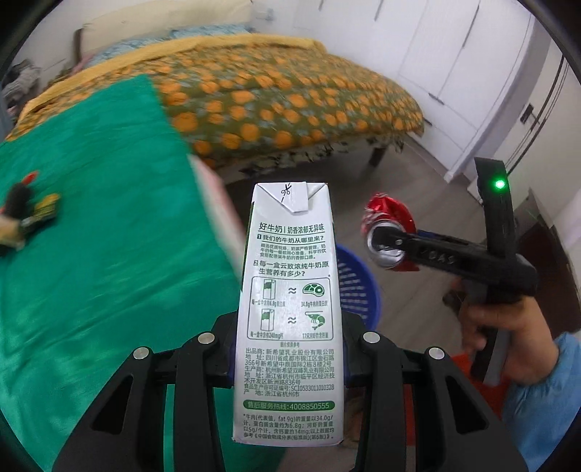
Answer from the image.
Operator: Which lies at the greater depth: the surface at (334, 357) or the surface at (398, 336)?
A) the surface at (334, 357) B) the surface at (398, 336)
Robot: B)
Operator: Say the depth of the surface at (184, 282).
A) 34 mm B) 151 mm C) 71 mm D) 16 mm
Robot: B)
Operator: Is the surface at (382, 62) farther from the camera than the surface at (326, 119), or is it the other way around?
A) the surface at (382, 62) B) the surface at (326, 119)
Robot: A)
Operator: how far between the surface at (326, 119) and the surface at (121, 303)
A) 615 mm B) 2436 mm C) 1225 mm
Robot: A)
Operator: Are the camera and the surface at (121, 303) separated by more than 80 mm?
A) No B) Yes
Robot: B)
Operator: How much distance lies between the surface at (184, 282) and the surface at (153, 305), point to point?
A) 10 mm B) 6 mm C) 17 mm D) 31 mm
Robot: D)
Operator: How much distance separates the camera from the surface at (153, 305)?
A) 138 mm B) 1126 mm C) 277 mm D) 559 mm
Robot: A)
